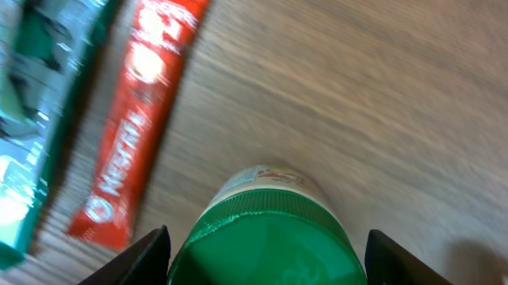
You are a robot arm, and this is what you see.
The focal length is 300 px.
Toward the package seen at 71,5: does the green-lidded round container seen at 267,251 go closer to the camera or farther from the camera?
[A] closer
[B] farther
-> B
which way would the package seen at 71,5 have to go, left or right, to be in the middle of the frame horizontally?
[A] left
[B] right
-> B
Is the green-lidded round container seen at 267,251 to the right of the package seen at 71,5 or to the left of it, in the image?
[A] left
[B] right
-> B
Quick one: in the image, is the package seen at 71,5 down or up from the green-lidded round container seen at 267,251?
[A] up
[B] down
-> A
